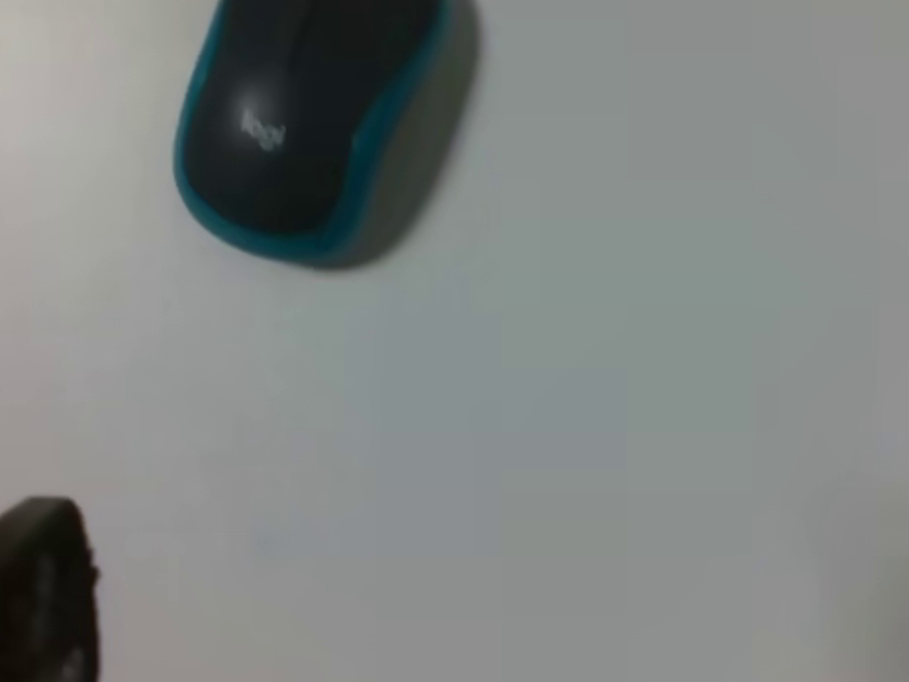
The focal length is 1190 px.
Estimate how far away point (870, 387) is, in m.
0.34
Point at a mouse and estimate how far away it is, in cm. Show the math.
Pixel: (326, 38)
Opposite edges: (207, 36), (399, 124)
Span in the image = sqrt((399 - 207)^2 + (124 - 36)^2) = 211 px
Real span ≈ 5.6 cm
Distance from the camera = focal length * real span / span in the image = 1190 * 5.6 / 211 = 31.6 cm
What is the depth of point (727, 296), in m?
0.35
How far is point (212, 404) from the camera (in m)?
0.35
